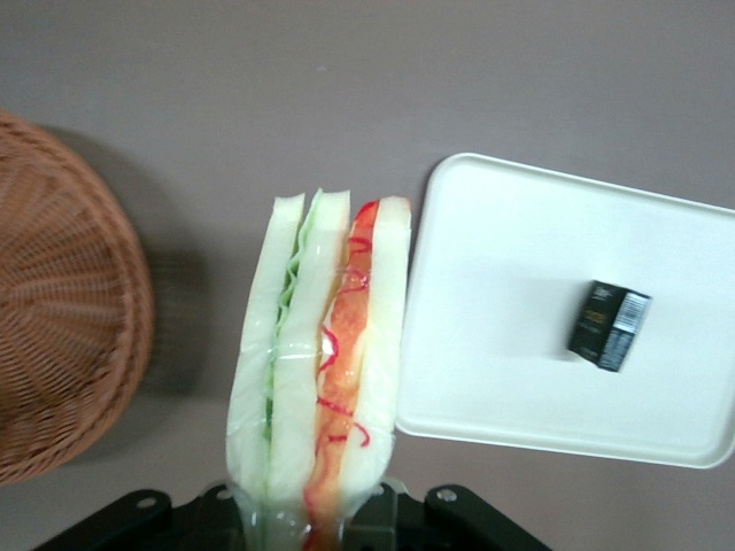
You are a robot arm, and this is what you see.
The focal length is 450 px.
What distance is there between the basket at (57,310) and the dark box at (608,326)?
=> Around 47.1 cm
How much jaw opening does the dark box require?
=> Around 5.4 cm
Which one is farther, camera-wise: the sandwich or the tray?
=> The tray
